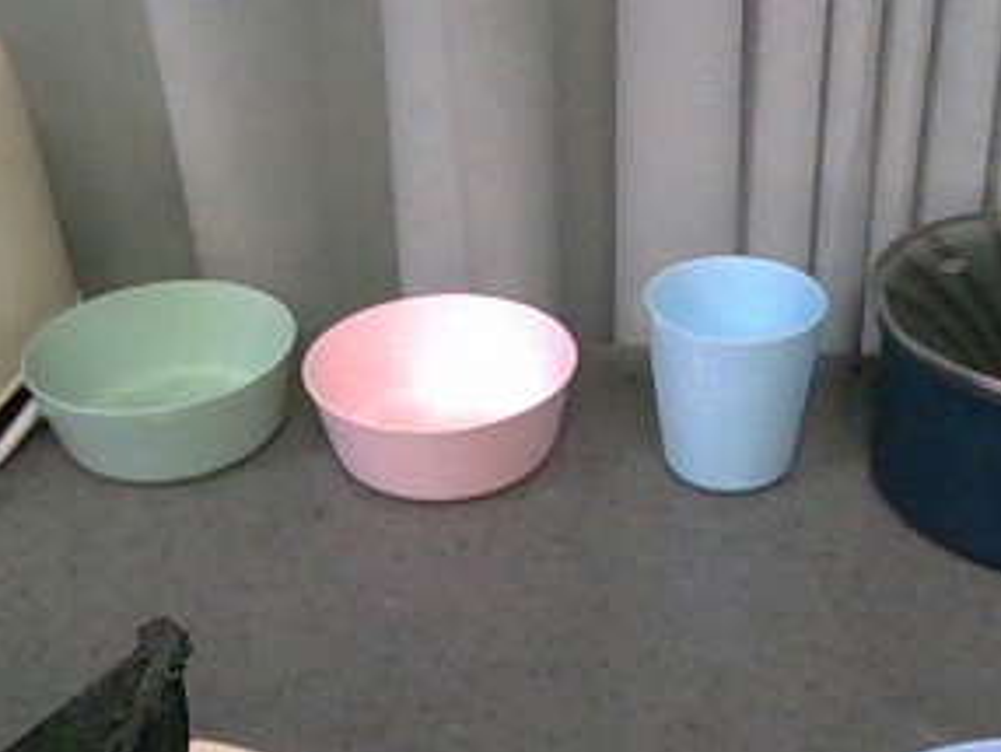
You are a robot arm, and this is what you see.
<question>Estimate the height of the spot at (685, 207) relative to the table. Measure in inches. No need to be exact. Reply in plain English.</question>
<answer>Its height is 3 in.</answer>
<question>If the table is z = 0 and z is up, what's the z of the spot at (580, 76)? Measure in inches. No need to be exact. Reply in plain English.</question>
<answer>It's 5 in up.</answer>
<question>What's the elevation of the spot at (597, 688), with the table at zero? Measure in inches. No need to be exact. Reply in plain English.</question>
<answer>It's 0 in up.</answer>
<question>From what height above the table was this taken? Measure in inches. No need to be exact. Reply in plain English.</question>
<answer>It's 14 in up.</answer>
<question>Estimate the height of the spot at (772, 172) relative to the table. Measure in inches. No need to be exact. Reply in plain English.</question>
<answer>Its height is 4 in.</answer>
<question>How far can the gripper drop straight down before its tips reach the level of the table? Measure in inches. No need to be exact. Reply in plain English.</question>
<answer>The tips are 11 in up.</answer>
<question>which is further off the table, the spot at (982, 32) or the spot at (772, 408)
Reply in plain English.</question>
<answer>It's the spot at (982, 32).</answer>
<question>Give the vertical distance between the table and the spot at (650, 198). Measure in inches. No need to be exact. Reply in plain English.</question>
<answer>It's 3 in up.</answer>
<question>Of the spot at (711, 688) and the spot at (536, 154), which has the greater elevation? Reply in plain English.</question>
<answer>The spot at (536, 154) is higher.</answer>
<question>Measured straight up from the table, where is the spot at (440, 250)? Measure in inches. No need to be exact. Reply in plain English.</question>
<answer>Its height is 2 in.</answer>
